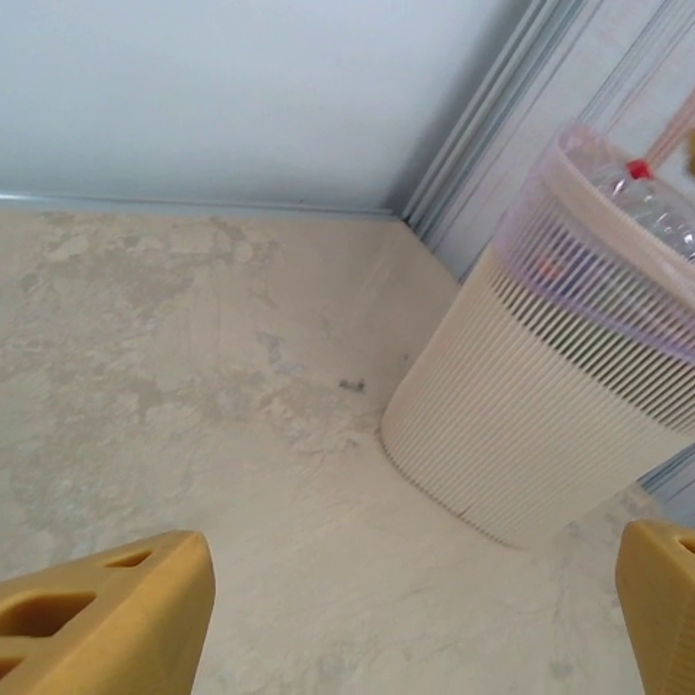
Query: how much further forward from the jaw tips to the red-capped bottle at x=658, y=203
Result: Roughly 30.8 cm
Query: Work out how far left or right the red-capped bottle at x=658, y=203 is from the claw.
Result: 16.5 cm to the right
